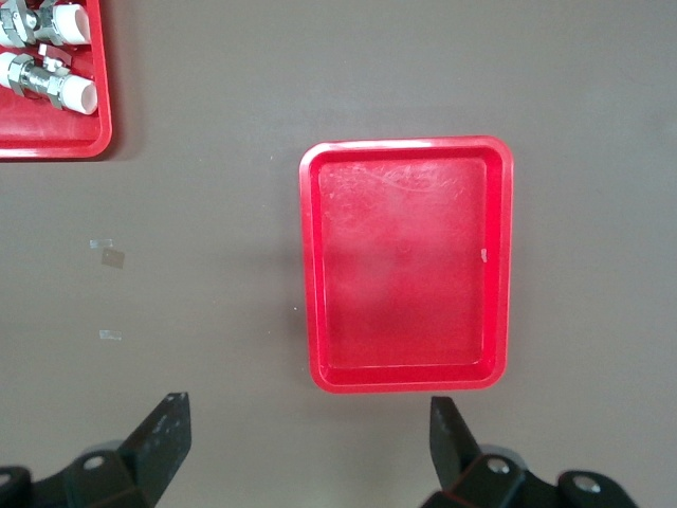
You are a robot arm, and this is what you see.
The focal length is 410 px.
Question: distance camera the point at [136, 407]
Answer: The point at [136, 407] has a depth from the camera of 59.8 centimeters.

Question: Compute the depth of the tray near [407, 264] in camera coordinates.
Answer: Seen from the camera, the tray near [407, 264] lies at a depth of 55.3 centimeters.

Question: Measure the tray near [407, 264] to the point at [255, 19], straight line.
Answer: Going straight from the tray near [407, 264] to the point at [255, 19] covers 36.4 centimeters.

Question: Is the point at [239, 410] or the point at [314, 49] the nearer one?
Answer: Between the point at [239, 410] and the point at [314, 49], the one closer to the camera is the point at [314, 49].

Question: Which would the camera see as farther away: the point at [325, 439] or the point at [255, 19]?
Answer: Between the point at [325, 439] and the point at [255, 19], the one lying at greater depth is the point at [325, 439].

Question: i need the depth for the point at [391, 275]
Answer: As far as I can tell, the point at [391, 275] is 55.6 centimeters from the camera.

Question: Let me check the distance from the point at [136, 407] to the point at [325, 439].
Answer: The 3D distance between the point at [136, 407] and the point at [325, 439] comes to 28.1 centimeters.

